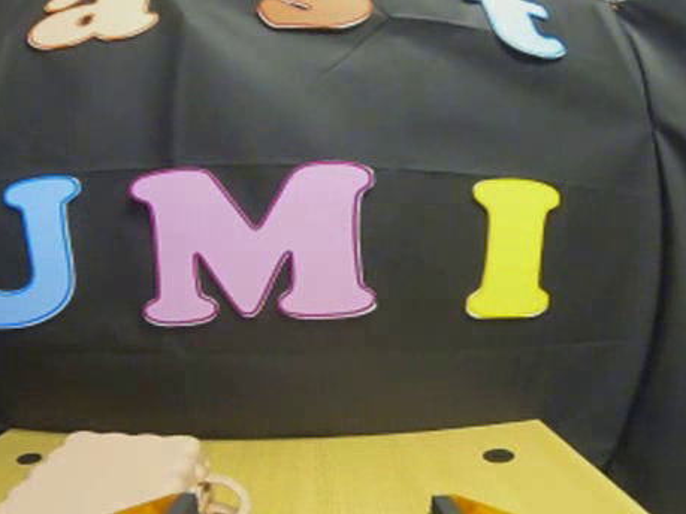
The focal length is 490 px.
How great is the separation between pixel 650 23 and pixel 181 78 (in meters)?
1.18

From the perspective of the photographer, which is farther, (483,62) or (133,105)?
(483,62)

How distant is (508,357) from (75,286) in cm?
78.4

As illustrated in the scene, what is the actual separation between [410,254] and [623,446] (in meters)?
0.77

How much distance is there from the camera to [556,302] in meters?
0.85

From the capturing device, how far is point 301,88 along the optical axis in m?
0.75

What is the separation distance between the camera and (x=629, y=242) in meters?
0.89

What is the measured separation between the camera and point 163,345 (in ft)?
2.39

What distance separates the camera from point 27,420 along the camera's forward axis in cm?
70.2

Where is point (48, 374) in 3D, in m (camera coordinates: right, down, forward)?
(-0.515, 0.218, 0.696)

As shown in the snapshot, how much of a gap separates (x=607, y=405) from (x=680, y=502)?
325mm

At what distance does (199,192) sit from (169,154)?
0.302 ft

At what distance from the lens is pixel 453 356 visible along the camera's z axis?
81.6 cm

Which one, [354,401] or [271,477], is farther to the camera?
[354,401]

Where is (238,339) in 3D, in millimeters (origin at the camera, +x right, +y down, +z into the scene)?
(-168, 150, 743)

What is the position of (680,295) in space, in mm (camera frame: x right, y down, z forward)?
(756, 63, 872)

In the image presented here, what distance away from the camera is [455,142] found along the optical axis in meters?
0.80

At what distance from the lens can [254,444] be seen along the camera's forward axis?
768 mm

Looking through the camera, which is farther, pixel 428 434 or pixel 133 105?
pixel 428 434

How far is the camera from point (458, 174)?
0.80 metres

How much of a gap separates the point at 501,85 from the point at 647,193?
434 millimetres
